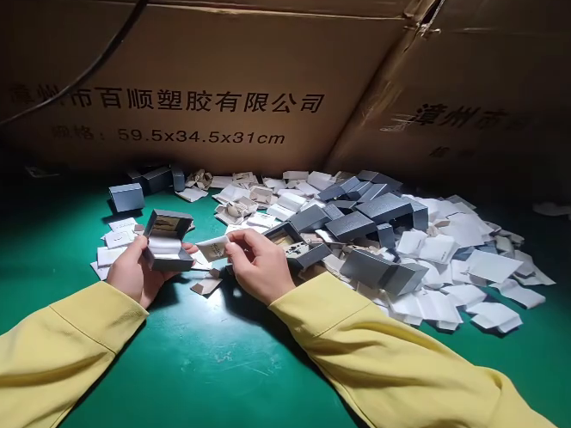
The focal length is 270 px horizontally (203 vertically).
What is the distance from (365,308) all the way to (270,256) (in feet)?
0.373

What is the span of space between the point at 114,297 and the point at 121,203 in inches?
8.18

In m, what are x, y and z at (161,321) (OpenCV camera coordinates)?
(-0.138, 0.164, 0.280)

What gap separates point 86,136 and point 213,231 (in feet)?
0.975

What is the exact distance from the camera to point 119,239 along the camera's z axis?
0.334 meters

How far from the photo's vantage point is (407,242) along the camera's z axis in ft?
1.408

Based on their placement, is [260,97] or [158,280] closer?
[158,280]

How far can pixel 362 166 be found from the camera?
1.879 feet

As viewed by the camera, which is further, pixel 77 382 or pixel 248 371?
pixel 248 371

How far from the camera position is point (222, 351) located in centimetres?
27.3

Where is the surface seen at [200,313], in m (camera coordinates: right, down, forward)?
(-0.099, 0.158, 0.306)

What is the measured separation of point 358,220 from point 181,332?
0.299 meters

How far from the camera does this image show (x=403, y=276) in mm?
364

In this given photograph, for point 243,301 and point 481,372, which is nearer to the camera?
point 481,372

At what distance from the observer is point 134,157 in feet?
1.469

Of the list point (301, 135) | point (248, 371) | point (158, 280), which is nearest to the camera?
point (248, 371)

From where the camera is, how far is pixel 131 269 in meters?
0.245

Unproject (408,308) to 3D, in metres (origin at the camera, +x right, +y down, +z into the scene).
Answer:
(0.139, 0.152, 0.377)

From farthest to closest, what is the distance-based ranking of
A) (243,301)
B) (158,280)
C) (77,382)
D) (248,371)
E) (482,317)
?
(482,317) → (243,301) → (158,280) → (248,371) → (77,382)

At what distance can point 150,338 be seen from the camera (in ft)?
0.848

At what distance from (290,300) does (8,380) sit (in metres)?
0.258

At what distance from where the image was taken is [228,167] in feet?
1.746

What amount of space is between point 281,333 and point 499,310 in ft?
0.897
